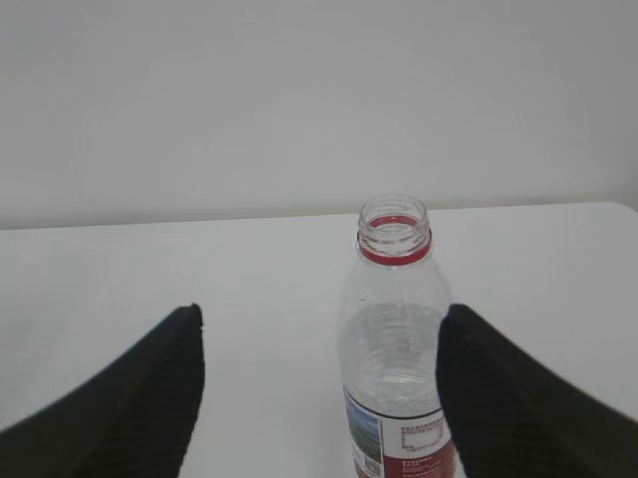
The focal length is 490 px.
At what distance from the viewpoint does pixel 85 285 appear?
0.526m

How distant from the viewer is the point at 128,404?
0.077m

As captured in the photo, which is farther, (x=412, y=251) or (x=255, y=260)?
(x=255, y=260)

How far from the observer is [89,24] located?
1.585 feet

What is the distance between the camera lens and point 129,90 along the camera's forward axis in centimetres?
52.2

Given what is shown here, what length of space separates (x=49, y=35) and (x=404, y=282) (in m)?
0.469

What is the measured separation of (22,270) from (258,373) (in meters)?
0.334

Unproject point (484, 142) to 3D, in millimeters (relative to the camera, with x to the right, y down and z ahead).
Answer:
(175, -84, 527)

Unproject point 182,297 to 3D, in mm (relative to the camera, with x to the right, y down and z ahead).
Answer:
(-139, 77, 492)

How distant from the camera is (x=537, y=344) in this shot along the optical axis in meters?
0.399

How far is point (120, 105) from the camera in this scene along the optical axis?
0.533m

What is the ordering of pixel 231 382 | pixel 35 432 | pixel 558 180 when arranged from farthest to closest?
1. pixel 558 180
2. pixel 231 382
3. pixel 35 432

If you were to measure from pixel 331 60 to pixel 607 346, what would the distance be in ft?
1.148

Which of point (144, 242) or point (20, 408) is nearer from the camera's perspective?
point (20, 408)

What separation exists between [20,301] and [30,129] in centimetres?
19.3

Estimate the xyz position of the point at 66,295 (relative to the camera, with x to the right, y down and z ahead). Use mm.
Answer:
(-267, 78, 516)

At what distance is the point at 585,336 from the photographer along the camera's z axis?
1.311 feet

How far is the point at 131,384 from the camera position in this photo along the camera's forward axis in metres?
0.082

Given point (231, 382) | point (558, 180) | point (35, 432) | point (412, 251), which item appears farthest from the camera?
point (558, 180)

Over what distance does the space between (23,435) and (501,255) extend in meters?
0.474

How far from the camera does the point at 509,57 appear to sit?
47.2cm

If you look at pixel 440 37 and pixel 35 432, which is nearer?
pixel 35 432

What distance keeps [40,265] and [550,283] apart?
0.544 m
